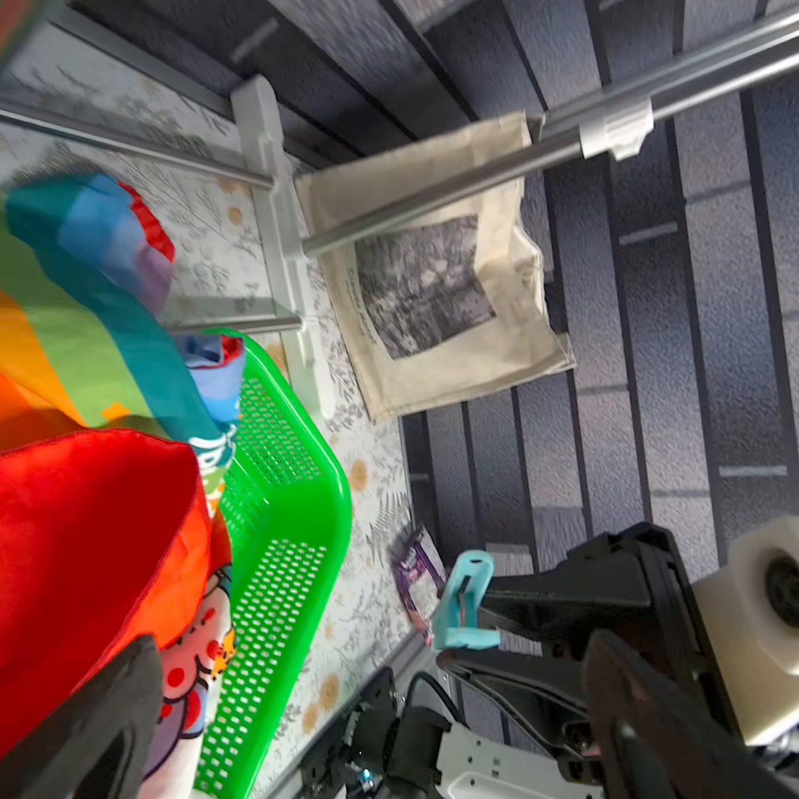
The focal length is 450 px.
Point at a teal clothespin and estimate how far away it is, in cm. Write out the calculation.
Location: (456, 634)
Endpoints: (460, 555), (466, 648)
Apparent span = sqrt((466 - 460)^2 + (648 - 555)^2) = 93 px
Actual span: about 3.6 cm
Distance from the camera = focal length * actual span / apparent span = 450 * 3.6 / 93 = 17.4 cm
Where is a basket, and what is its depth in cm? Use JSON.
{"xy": [287, 501], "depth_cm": 50.5}
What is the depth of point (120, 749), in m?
0.082
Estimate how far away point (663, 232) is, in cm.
64.3
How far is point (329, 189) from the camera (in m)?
0.607
